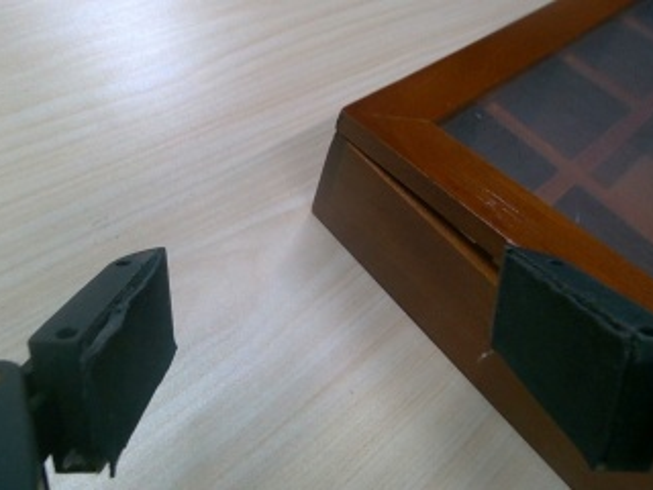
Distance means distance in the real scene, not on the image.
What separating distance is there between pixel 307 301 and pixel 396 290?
0.037 metres

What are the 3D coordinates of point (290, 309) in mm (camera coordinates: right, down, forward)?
(-15, 26, 180)

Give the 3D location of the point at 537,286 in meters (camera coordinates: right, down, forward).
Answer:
(0.039, 0.008, 0.085)

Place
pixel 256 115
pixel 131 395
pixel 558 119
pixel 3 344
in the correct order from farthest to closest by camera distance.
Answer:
pixel 256 115 → pixel 558 119 → pixel 3 344 → pixel 131 395

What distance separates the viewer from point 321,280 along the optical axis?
19.0 cm

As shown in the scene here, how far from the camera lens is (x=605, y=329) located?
7.0cm

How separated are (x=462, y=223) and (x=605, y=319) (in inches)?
3.25

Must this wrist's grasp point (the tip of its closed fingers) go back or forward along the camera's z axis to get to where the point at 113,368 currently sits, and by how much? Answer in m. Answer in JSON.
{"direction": "back", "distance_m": 0.048}

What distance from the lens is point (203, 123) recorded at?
22.1 cm

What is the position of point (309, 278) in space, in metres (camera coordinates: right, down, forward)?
(-0.008, 0.014, 0.189)

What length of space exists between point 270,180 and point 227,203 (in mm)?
25

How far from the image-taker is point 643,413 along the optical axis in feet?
0.224

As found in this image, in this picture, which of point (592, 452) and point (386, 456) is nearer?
point (592, 452)

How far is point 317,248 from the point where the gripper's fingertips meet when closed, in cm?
8.4

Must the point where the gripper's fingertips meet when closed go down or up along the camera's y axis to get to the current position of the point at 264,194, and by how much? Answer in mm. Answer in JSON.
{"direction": "up", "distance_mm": 31}

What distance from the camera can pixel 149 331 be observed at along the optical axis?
0.078 m

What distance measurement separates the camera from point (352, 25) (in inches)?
11.42

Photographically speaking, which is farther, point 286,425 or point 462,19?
point 462,19

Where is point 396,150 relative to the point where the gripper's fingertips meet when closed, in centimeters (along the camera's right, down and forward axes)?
(2.4, -4.1, 4.3)

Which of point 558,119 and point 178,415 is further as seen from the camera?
point 558,119

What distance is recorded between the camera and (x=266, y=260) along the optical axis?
18.9 cm

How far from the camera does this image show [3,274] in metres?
0.162

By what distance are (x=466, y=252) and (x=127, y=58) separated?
0.205 m

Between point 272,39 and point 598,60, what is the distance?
17.3cm

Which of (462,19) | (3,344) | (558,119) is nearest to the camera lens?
(3,344)

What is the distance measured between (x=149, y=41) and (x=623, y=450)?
0.270 m

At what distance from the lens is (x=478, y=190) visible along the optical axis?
0.505 feet
